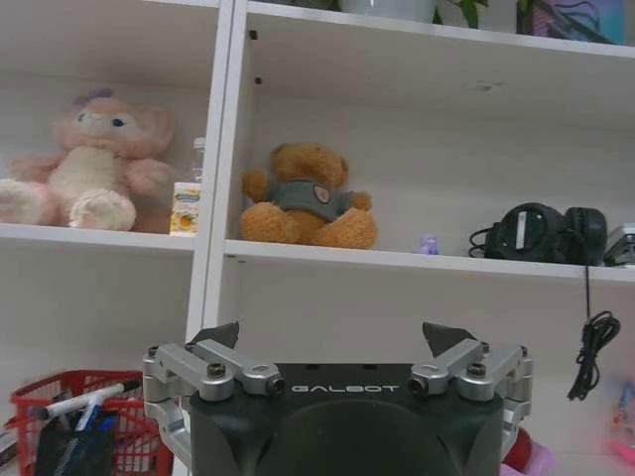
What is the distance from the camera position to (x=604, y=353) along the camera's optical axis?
77.1 cm

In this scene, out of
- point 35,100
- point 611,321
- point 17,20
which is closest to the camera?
point 611,321

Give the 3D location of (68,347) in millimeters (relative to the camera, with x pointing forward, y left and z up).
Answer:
(701, 441, -193)

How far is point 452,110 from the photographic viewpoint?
788mm

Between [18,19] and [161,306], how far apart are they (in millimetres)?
505

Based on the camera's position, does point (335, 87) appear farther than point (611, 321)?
Yes

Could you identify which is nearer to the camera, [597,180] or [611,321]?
[611,321]

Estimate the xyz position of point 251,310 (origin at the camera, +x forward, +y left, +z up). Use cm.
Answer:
(72.9, 11.4, -13.1)

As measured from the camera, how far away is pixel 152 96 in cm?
76.1

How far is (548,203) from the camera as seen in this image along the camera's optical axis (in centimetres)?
79.8

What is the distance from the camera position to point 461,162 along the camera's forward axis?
2.603ft

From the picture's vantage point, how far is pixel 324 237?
586mm

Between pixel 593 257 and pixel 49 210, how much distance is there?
0.799m

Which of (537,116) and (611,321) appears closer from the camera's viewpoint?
(611,321)

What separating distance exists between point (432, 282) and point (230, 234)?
414 millimetres

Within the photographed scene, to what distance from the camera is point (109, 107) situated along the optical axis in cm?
64.0

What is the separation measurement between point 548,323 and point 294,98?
67.9cm

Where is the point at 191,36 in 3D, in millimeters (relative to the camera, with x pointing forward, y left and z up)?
(604, 188, 321)

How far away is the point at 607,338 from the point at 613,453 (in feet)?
1.350

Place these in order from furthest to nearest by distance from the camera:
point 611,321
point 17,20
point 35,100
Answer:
1. point 35,100
2. point 17,20
3. point 611,321

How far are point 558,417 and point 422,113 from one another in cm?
66.0

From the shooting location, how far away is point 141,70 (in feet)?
2.337

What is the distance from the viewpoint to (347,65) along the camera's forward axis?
0.657 meters
